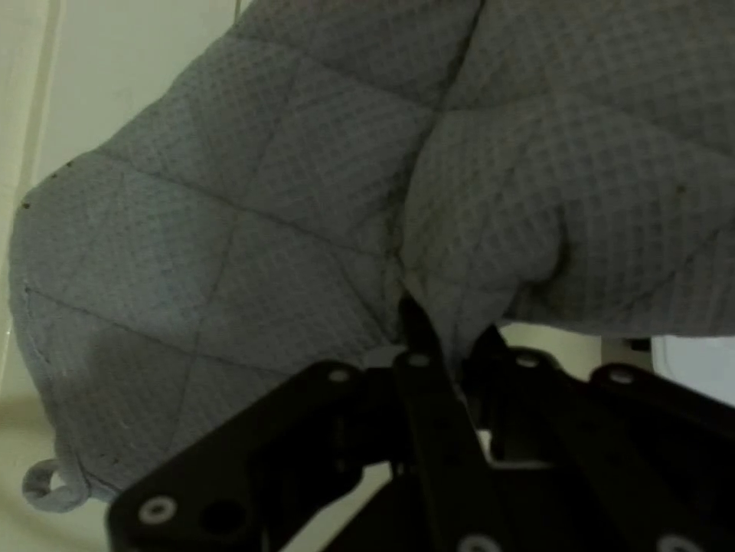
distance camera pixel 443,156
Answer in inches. 5.7 inches
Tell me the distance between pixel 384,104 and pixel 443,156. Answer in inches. 0.9 inches
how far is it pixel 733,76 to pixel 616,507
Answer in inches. 3.6 inches
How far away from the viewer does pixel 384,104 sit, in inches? 6.0 inches
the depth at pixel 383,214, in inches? 6.4 inches
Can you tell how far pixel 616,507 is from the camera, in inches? 3.1 inches
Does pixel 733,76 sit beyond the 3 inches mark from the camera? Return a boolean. True
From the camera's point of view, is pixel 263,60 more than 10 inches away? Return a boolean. False
